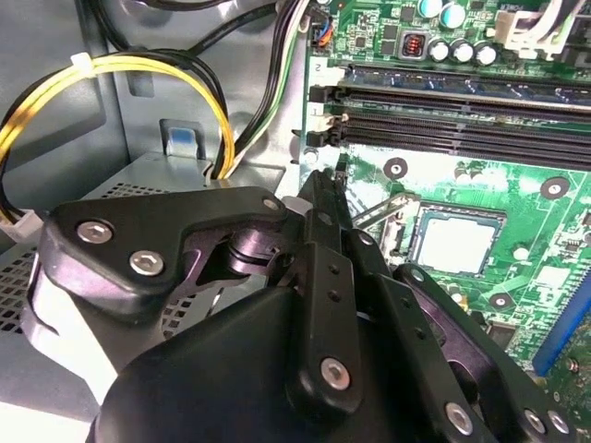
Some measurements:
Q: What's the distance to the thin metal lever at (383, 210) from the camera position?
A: around 196mm
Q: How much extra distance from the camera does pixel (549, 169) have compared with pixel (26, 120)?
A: around 50mm
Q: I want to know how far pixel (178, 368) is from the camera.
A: around 58mm
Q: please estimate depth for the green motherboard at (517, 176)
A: around 175mm
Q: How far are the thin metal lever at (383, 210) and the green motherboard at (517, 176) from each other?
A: around 65mm
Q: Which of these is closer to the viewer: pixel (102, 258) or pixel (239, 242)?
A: pixel (102, 258)
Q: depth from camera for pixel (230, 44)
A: around 178mm
